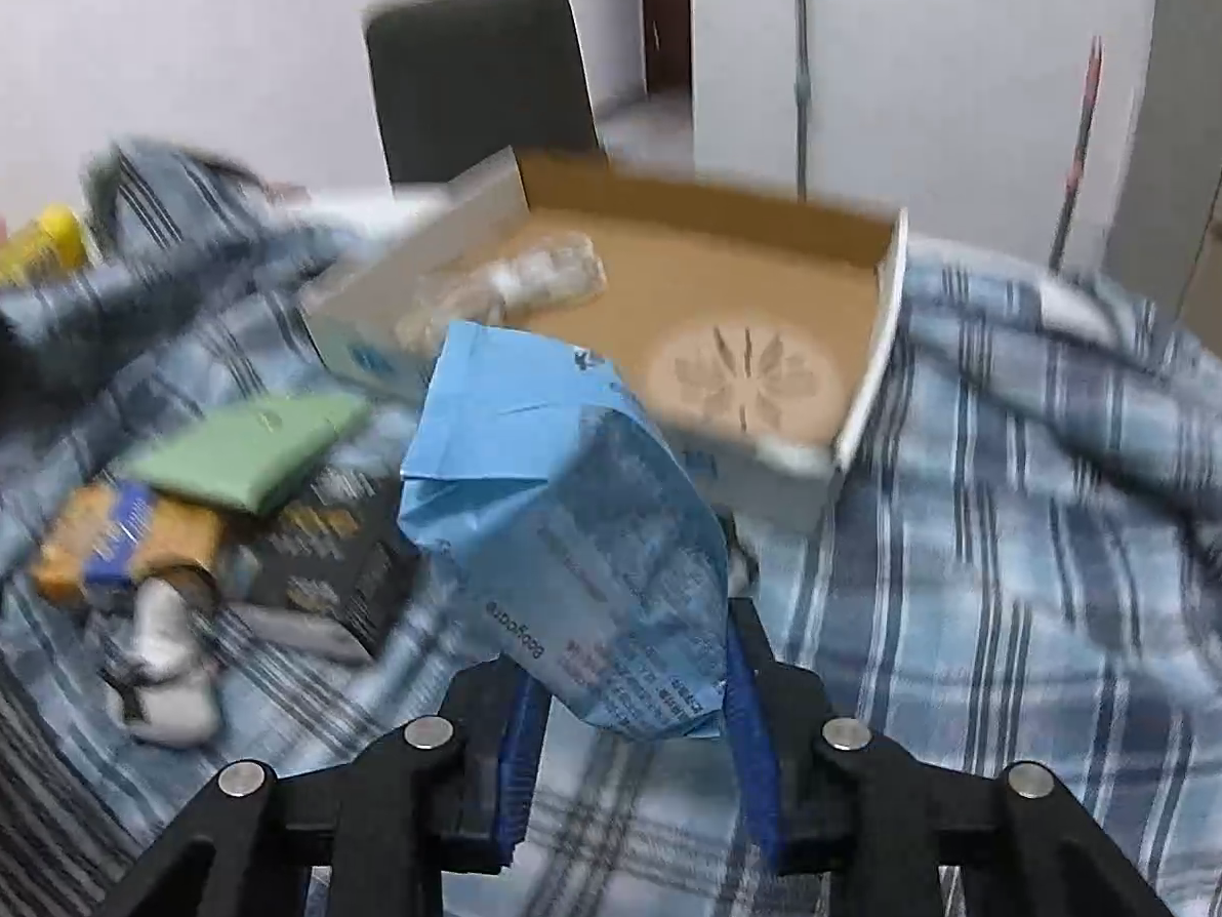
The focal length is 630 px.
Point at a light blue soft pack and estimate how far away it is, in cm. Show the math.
Pixel: (580, 547)
Edge pixels: (461, 612), (678, 466)
Apparent size = √((678 − 461)² + (612 − 466)²) = 262 px
Physical size ≈ 3.7 cm
Distance from the camera = focal length × physical size / apparent size = 630 × 3.7 / 262 = 8.9 cm
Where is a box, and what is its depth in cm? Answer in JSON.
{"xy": [780, 357], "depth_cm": 24.7}
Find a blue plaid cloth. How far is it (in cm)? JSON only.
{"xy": [1059, 561], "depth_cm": 19.0}
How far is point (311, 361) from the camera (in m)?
0.30
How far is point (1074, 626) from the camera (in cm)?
16.8
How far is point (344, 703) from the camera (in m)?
0.17
